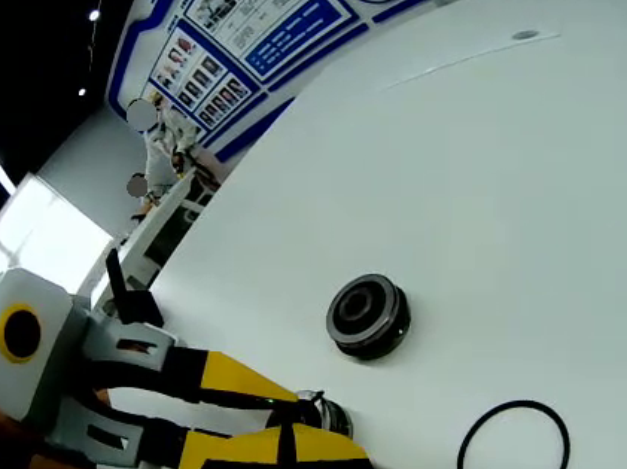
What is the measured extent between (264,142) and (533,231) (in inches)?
27.27

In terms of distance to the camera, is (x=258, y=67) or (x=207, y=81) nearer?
(x=258, y=67)

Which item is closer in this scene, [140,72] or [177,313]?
[177,313]

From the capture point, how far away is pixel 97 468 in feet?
0.290

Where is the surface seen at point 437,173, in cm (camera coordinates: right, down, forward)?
(9.0, -4.6, 21.5)

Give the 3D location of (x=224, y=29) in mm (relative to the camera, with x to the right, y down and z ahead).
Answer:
(-694, -1775, 2183)

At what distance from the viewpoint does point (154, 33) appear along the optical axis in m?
2.355

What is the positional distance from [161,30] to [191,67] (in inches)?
20.72

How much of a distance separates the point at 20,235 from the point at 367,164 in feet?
14.681

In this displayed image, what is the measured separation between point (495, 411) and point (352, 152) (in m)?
0.299

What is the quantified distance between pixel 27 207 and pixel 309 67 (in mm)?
3781

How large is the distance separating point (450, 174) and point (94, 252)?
4.308 m

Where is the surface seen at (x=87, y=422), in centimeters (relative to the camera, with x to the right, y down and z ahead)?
(-10.9, 8.7, 10.2)

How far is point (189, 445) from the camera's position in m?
0.102

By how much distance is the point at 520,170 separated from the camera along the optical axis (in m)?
0.161

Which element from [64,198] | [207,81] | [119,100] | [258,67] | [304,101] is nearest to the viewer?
[304,101]

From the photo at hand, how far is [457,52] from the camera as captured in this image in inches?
14.17

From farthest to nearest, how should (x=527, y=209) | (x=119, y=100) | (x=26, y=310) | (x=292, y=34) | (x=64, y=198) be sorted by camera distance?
(x=119, y=100), (x=64, y=198), (x=292, y=34), (x=527, y=209), (x=26, y=310)

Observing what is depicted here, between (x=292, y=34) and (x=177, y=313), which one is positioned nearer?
(x=177, y=313)

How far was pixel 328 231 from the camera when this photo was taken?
0.261 metres

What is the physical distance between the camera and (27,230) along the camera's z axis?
2810mm

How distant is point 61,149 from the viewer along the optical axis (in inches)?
126.72

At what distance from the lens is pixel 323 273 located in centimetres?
22.6
